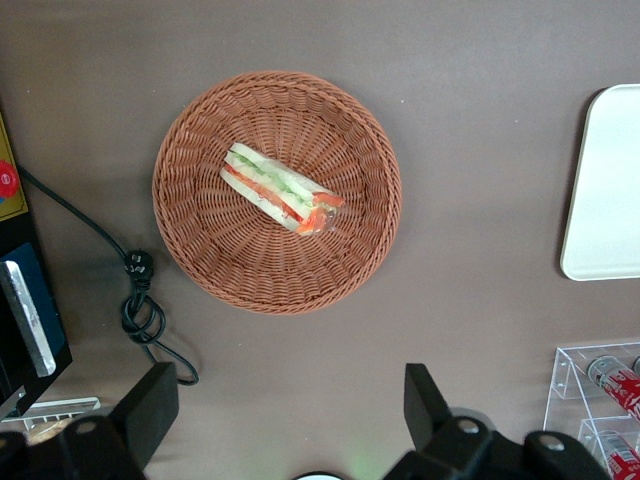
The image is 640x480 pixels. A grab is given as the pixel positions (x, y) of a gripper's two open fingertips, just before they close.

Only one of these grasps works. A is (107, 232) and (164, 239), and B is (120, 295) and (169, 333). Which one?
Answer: B

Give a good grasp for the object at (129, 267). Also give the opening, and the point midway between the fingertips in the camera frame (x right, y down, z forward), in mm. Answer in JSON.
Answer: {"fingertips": [[117, 292], [160, 290]], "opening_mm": 59, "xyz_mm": [-258, 65, 543]}

